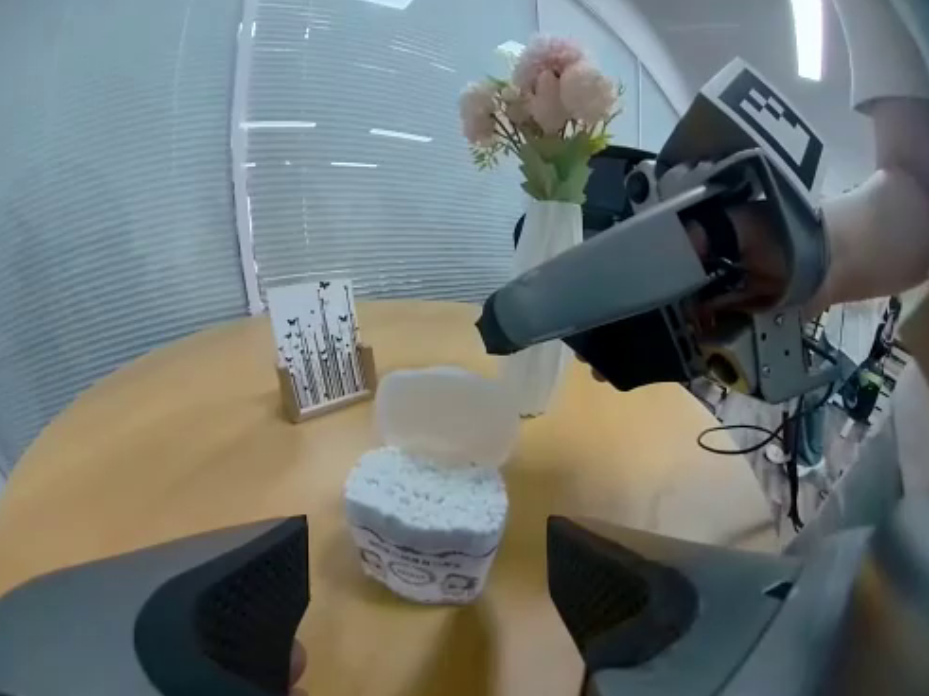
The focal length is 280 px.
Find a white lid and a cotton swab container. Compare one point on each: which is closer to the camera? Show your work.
White lid: at (447, 413), depth ~ 13.5 cm
Cotton swab container: at (426, 500), depth ~ 11.1 cm
Compare the depths: 11.1 < 13.5
Closer: cotton swab container
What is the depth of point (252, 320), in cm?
66.3
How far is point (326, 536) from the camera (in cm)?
16.9
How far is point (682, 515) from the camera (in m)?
0.175
